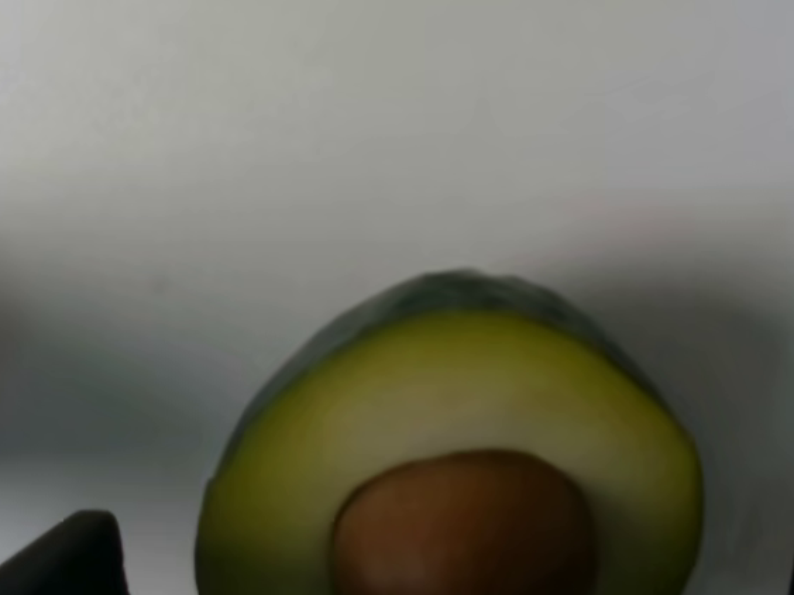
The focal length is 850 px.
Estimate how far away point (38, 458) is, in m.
0.17
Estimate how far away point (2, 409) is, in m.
0.17
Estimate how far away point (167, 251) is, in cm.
14.8
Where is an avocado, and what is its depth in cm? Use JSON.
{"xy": [457, 361], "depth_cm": 10.6}
